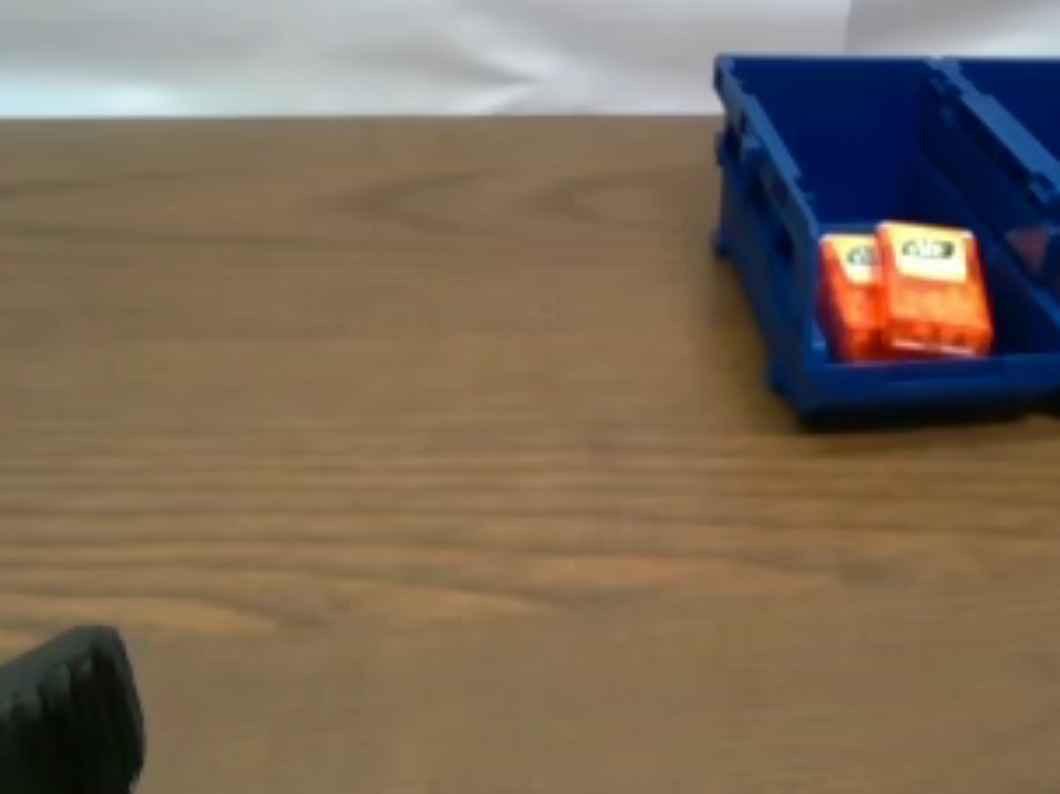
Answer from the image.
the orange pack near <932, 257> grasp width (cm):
3
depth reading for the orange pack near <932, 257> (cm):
41
